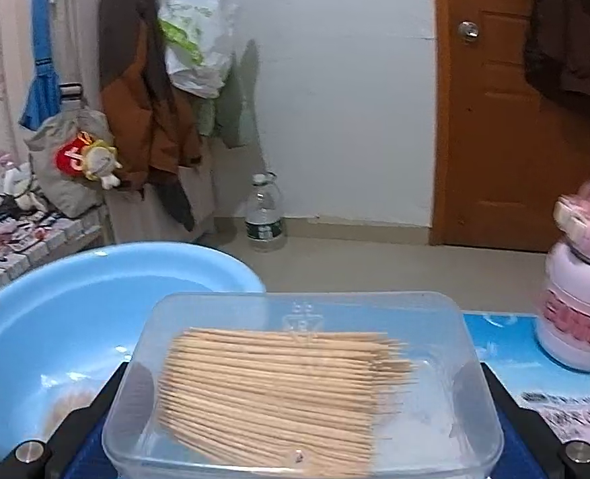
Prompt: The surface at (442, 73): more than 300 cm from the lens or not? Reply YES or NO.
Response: NO.

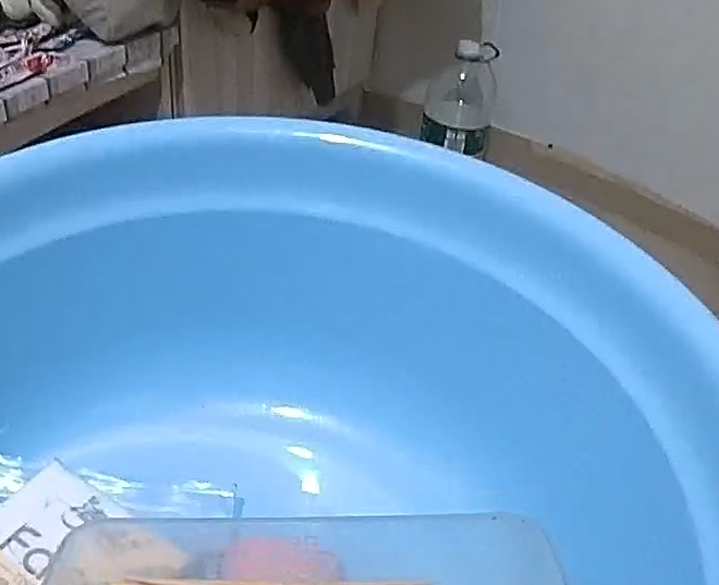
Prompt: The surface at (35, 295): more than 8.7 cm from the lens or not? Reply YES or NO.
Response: YES.

